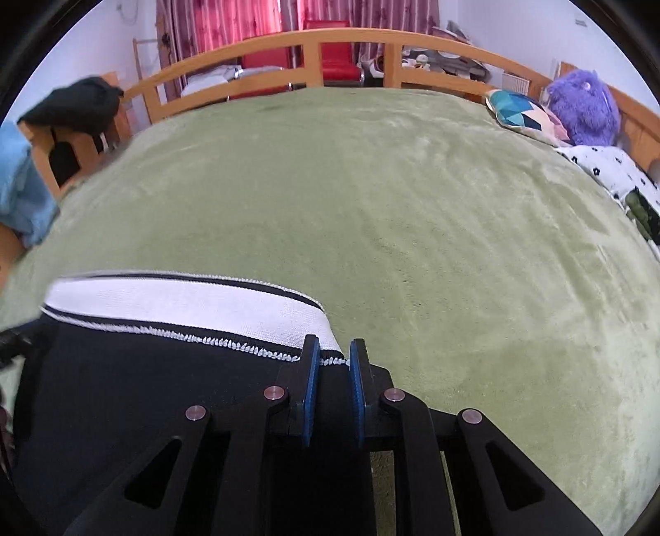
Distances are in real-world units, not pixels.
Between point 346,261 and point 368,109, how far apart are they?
1.659ft

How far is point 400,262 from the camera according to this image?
19.5 centimetres

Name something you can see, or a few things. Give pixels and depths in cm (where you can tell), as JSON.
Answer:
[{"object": "patterned cushion", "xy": [519, 111], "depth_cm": 48.8}, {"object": "purple plush toy", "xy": [586, 107]}, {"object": "white dotted pillow", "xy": [610, 169]}, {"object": "wooden bed rail", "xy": [313, 45]}, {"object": "waistband", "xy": [185, 304], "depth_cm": 13.2}, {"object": "black garment", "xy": [74, 103]}]

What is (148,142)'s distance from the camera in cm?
57.6

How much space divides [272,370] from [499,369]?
0.138 meters

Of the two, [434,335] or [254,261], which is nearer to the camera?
[434,335]

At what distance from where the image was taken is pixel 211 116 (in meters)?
0.591

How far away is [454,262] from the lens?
0.193 m

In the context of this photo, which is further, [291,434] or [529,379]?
[529,379]

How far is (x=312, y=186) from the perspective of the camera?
0.276 meters

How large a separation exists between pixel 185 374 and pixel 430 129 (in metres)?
0.540

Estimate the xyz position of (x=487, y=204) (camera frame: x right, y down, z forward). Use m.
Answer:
(0.178, -0.089, 0.249)

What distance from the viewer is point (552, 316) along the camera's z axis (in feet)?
0.495

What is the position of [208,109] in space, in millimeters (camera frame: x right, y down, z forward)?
(-431, -586, 643)

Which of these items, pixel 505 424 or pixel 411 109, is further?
pixel 411 109

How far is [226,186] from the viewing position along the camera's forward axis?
0.294m

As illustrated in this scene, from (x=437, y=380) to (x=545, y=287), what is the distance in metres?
0.143

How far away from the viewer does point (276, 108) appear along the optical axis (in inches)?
21.76
